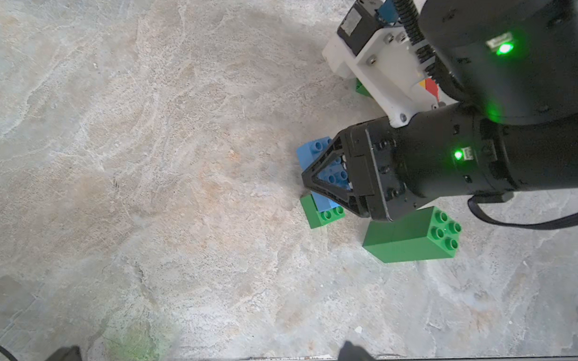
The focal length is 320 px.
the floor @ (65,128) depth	23.6 cm
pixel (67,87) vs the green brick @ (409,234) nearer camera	Pixel (67,87)
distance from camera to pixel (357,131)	26.1 cm
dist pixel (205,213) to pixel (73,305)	12.7 cm
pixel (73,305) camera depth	21.0 cm
